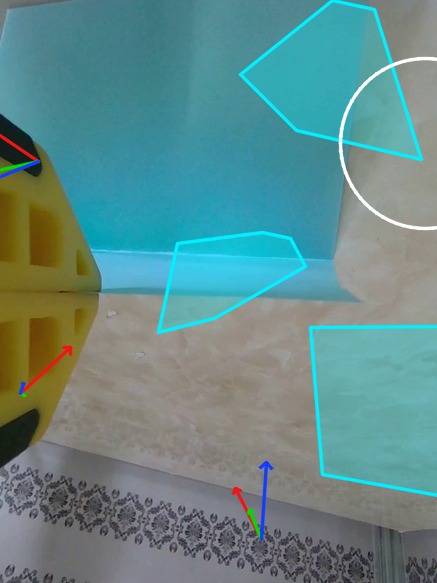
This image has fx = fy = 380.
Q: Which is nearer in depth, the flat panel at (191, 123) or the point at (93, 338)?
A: the flat panel at (191, 123)
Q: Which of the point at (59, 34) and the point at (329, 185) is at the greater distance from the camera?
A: the point at (329, 185)
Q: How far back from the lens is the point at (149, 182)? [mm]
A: 137mm
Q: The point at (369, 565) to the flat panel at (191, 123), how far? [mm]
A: 833mm
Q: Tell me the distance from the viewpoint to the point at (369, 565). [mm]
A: 678mm
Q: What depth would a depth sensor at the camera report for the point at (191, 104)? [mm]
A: 113mm
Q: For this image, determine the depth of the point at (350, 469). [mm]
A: 405mm
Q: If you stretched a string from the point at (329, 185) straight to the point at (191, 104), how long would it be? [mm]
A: 52mm
